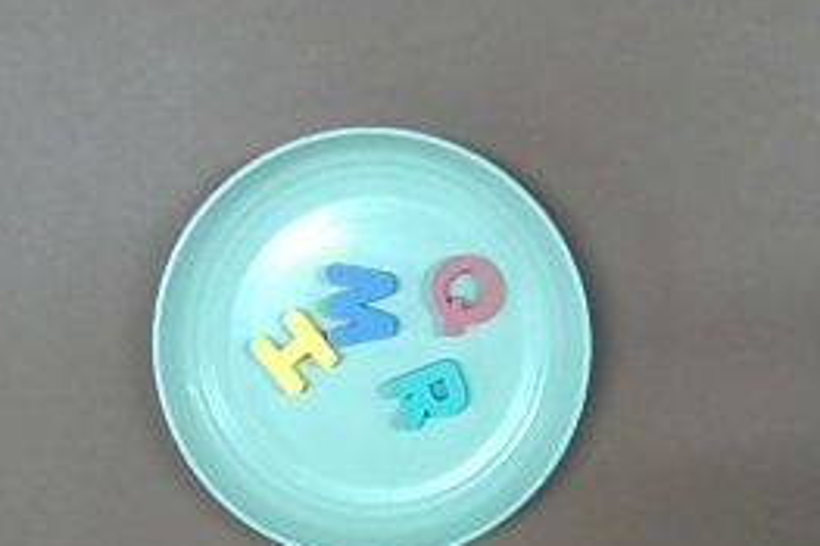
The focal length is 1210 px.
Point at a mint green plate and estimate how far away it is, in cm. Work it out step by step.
Location: (366, 466)
Edges: (154, 344), (590, 344)
Apparent size = 590 - 154 = 436 px
Physical size ≈ 20.0 cm
Depth = focal length × physical size / apparent size = 1210 × 20.0 / 436 = 55.5 cm
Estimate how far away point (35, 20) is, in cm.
55.7
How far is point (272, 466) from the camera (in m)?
0.573
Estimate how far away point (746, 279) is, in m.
0.572
